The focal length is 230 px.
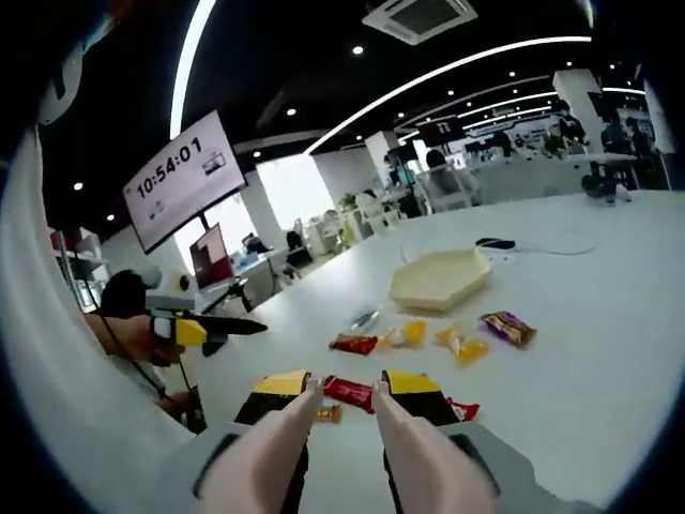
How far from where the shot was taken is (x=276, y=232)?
497.7cm

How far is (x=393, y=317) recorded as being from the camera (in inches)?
15.68

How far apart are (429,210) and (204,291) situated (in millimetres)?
2067

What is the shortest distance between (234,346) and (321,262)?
3.950 metres

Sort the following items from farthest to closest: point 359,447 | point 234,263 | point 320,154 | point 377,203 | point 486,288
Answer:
1. point 320,154
2. point 377,203
3. point 234,263
4. point 486,288
5. point 359,447

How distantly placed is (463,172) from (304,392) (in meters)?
2.302

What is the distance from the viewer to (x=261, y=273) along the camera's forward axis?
97.09 inches

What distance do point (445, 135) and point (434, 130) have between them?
0.168 m

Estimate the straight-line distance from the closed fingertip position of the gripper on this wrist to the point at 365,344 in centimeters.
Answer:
22.3

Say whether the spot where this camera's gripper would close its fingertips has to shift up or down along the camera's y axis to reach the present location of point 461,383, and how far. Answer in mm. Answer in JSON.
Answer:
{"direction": "down", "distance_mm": 77}

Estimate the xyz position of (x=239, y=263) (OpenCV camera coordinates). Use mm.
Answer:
(-1277, -23, 2474)

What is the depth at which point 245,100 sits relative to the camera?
7.821ft

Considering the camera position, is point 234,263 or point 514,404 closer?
point 514,404

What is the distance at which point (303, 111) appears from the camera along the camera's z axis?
11.363 ft

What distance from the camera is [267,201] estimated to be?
4.868 meters

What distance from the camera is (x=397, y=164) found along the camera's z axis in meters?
3.852

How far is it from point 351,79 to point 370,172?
347.8 centimetres

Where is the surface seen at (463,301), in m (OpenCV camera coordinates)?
(0.199, 0.061, 0.347)

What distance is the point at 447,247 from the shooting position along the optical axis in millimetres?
603

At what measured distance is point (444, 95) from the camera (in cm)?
385.2

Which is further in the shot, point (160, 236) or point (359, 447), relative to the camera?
point (160, 236)

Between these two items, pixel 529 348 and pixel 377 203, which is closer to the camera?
pixel 529 348

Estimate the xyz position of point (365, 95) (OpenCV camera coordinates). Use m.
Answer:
(0.363, -3.341, 3.522)

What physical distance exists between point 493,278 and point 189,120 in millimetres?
3647

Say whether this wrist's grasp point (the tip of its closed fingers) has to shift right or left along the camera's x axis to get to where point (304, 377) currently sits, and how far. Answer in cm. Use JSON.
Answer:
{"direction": "left", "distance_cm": 3.1}

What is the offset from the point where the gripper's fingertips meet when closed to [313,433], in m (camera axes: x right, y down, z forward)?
(-0.052, 0.145, 0.088)

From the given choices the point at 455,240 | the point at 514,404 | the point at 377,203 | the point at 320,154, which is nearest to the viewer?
the point at 514,404
